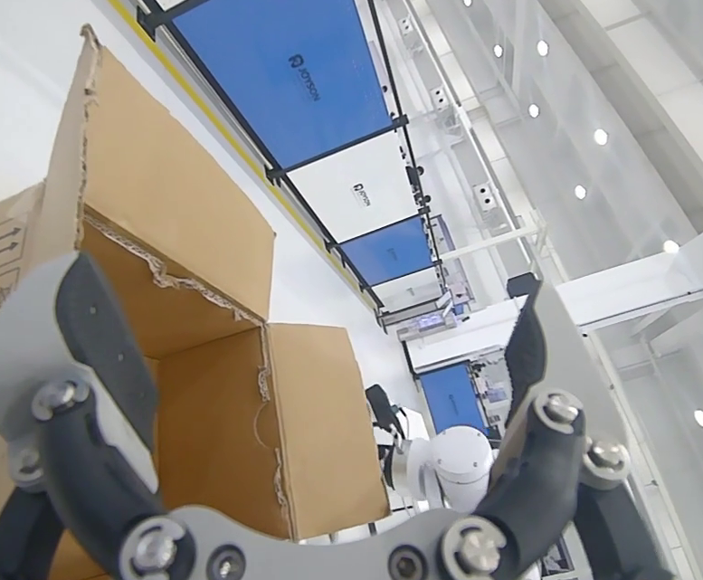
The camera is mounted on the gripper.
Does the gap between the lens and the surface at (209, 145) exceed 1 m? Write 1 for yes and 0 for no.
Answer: 1
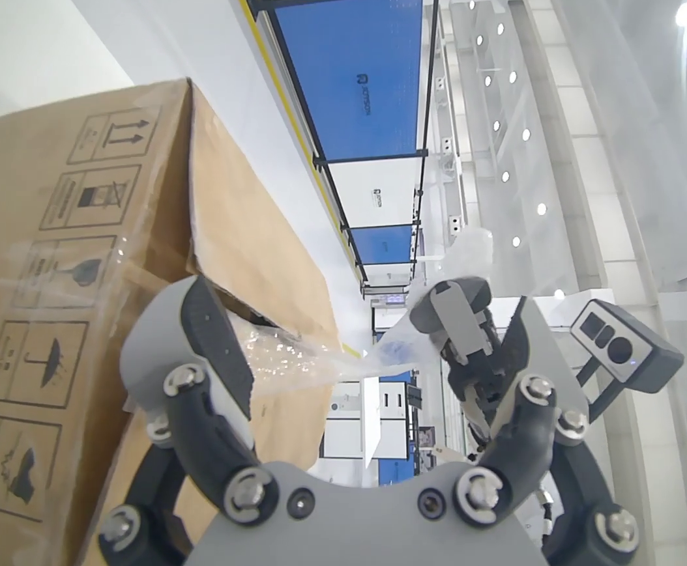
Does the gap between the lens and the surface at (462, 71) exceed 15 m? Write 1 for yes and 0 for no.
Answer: 0
